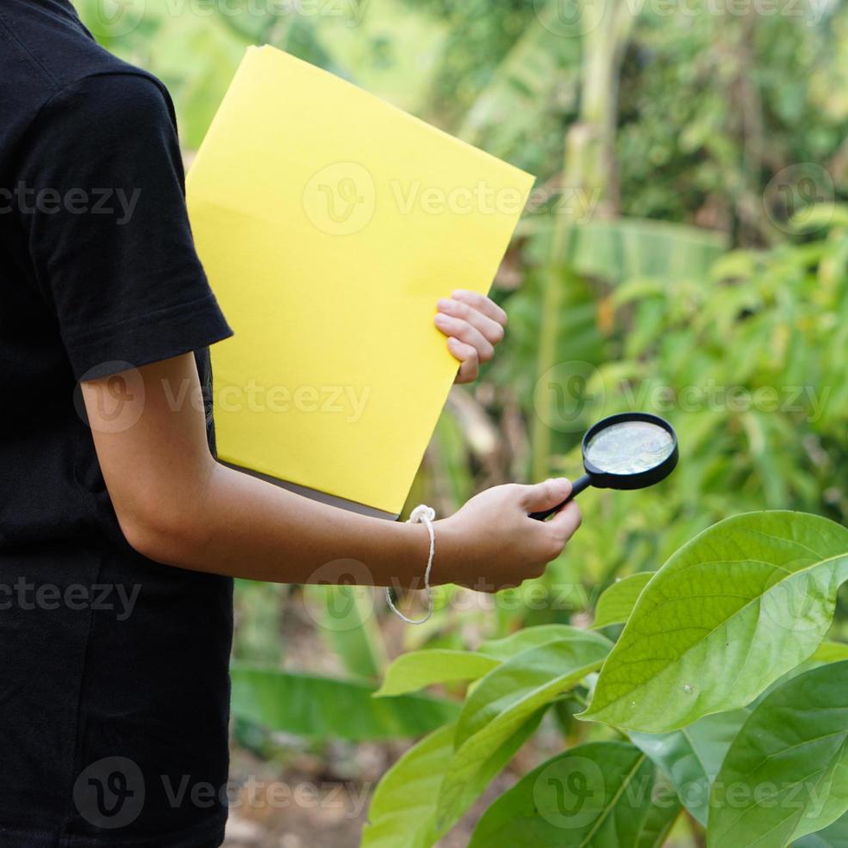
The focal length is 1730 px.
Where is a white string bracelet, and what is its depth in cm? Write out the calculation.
Position in the image: (430, 563)
Edge pixels: (410, 623), (427, 506)
Apparent size = sqrt((427 - 410)**2 + (623 - 506)**2) = 118 px
Actual size ~ 7.0 cm
Distance = focal length * actual size / apparent size = 1730 * 7.0 / 118 = 102.6 cm
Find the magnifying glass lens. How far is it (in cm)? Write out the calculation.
Position in the image: (629, 447)
Edge pixels: (585, 454), (672, 441)
Apparent size = sqrt((672 - 585)**2 + (454 - 441)**2) = 88 px
Actual size ~ 5.5 cm
Distance = focal length * actual size / apparent size = 1730 * 5.5 / 88 = 108.1 cm
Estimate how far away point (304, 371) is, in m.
1.04
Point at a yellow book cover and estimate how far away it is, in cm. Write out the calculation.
Position in the image: (339, 275)
Edge pixels: (336, 76), (339, 504)
Apparent size = sqrt((339 - 336)**2 + (504 - 76)**2) = 428 px
Actual size ~ 26.0 cm
Distance = focal length * actual size / apparent size = 1730 * 26.0 / 428 = 105.1 cm
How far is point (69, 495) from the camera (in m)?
0.93
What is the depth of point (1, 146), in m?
0.88
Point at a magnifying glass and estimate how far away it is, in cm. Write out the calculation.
Position in the image: (624, 454)
Edge pixels: (531, 514), (671, 428)
Apparent size = sqrt((671 - 531)**2 + (514 - 428)**2) = 164 px
Actual size ~ 10.1 cm
Distance = focal length * actual size / apparent size = 1730 * 10.1 / 164 = 106.5 cm
